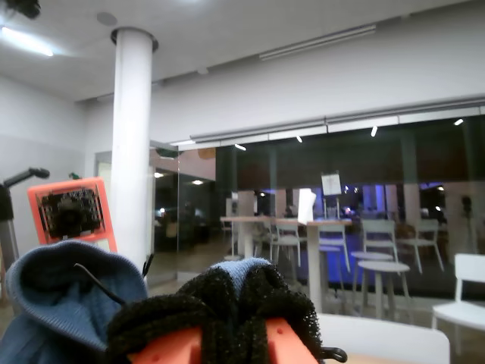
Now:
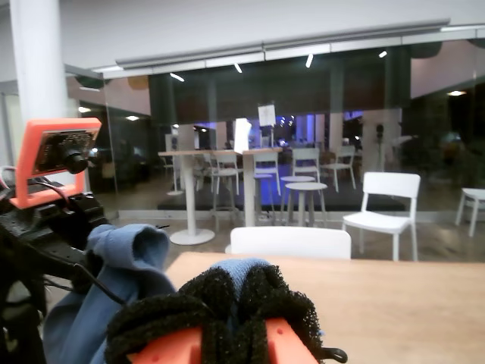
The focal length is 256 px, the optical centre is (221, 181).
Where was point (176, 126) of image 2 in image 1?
[236, 191]
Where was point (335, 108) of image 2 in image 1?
[409, 178]
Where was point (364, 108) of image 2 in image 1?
[445, 179]
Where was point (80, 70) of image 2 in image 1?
[160, 144]
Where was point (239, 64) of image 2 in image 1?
[301, 137]
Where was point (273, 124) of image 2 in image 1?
[338, 193]
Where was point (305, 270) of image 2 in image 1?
out of view
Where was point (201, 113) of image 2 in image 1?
[262, 180]
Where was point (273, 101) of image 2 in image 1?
[337, 171]
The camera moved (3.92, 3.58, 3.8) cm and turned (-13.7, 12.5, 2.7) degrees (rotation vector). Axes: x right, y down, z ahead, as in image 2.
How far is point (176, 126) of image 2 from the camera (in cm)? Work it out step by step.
In image 1: (236, 191)
Lens distortion: small
With the camera's turn undone = (236, 191) rotated by (13.7, -12.5, -2.7) degrees = (178, 129)
Parallax in y = 129 - 126 = 3 px, too small to triangulate
Estimated depth ≈ 346.8 cm
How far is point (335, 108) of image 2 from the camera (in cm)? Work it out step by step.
In image 1: (409, 178)
Lens distortion: small
With the camera's turn undone = (409, 178) rotated by (13.7, -12.5, -2.7) degrees = (337, 112)
Parallax in y = 112 - 108 = 4 px, too small to triangulate
Estimated depth ≈ 318.0 cm
